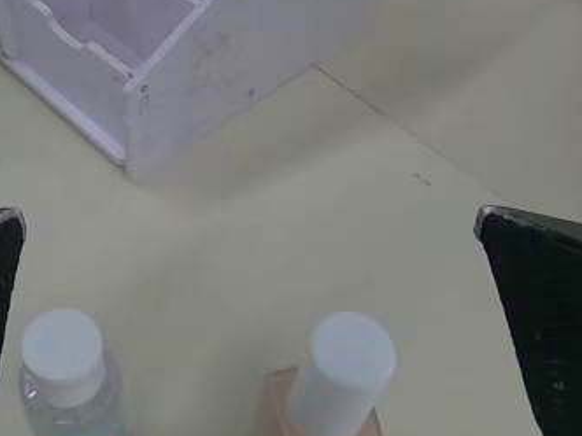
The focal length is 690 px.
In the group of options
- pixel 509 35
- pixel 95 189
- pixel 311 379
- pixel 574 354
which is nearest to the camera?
pixel 574 354

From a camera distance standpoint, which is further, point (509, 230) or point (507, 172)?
point (507, 172)

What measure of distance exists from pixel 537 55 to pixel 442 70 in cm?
6.6

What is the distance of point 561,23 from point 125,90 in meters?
0.316

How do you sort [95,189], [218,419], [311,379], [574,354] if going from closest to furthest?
[574,354], [311,379], [218,419], [95,189]

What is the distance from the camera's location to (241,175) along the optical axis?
36.3cm

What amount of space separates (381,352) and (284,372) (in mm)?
52

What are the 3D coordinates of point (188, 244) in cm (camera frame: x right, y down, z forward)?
(-5.0, 1.2, 33.2)

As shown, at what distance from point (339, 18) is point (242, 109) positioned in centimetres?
8.1

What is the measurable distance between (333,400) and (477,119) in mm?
261

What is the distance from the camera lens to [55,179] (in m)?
0.343

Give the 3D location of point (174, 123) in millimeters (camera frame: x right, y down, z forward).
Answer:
(-59, -48, 341)

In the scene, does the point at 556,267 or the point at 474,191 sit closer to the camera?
the point at 556,267

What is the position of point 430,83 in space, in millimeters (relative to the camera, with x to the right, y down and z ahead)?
(83, -82, 426)

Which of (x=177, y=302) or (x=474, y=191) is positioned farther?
(x=474, y=191)

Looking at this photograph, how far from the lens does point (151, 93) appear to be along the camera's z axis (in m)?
0.310

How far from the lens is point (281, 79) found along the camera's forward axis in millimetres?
400

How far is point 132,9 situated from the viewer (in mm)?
363

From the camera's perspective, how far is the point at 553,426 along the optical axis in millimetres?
90

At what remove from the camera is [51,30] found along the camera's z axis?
326 mm

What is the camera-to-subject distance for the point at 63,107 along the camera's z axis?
14.12 inches

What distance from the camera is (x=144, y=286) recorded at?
31.5 centimetres

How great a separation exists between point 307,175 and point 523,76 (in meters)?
0.164
